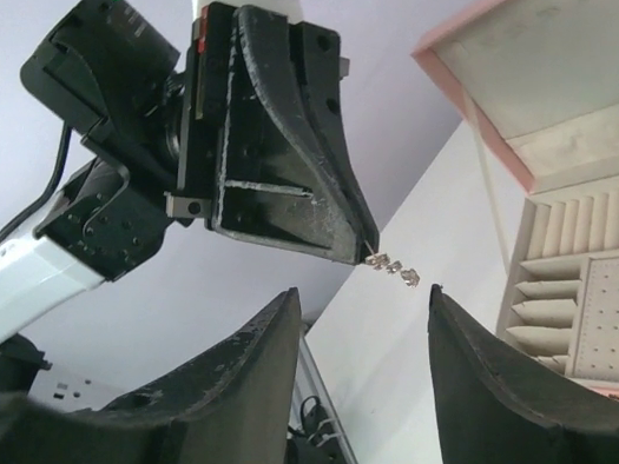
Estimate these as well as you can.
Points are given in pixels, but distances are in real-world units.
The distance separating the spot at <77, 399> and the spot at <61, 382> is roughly 21 millimetres.
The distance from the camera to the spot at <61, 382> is 485 millimetres.
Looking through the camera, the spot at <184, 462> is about 53 millimetres away.
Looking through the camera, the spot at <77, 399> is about 484 millimetres away.
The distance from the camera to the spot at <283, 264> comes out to 821 millimetres.
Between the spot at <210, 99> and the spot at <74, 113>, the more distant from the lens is the spot at <74, 113>.
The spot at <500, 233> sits 544 millimetres from the camera.
